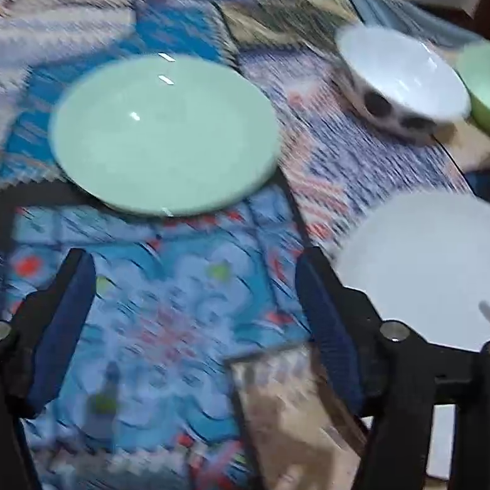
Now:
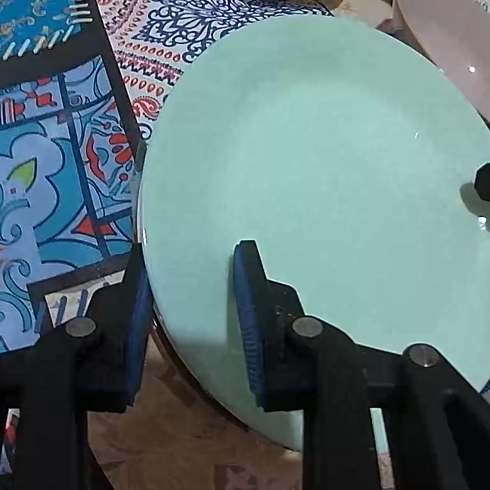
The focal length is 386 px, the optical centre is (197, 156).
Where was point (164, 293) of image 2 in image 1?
hidden
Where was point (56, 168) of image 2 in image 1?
[247, 271]
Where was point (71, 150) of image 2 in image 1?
[258, 258]
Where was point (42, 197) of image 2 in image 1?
[235, 292]
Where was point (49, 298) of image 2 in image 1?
[236, 368]
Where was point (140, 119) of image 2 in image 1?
[315, 239]
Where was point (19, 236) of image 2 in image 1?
[215, 321]
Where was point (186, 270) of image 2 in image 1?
hidden
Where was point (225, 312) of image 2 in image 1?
hidden
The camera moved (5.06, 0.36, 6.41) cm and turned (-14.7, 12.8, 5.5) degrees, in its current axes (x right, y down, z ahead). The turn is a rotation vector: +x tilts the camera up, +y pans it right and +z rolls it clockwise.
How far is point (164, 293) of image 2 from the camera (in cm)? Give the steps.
Same point in image 1: hidden, so can't triangulate
Depth ≈ 10.3 cm
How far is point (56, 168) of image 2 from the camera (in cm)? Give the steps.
Same point in image 1: (247, 271)
Lens distortion: too large to triangulate
Depth ≈ 18.2 cm
